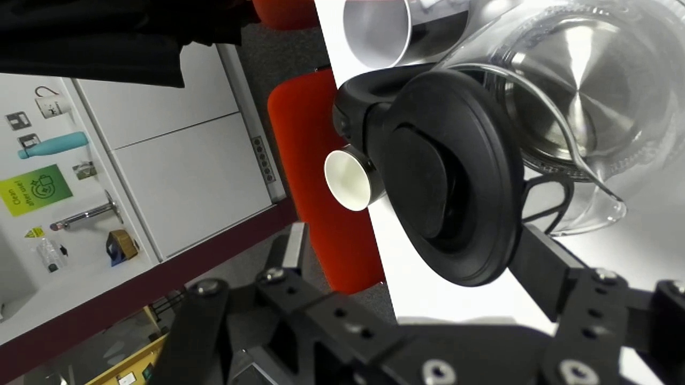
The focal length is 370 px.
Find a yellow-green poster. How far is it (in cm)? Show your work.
Position in the image: (37, 190)
Opposite edges: (28, 172), (40, 208)
Apparent span = sqrt((40 - 28)^2 + (208 - 172)^2) = 38 px
True span: about 19.8 cm
Depth = focal length * true span / apparent span = 370 * 19.8 / 38 = 192.8 cm
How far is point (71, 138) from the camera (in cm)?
186.7
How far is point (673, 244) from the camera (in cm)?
32.6
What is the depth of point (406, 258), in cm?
60.5
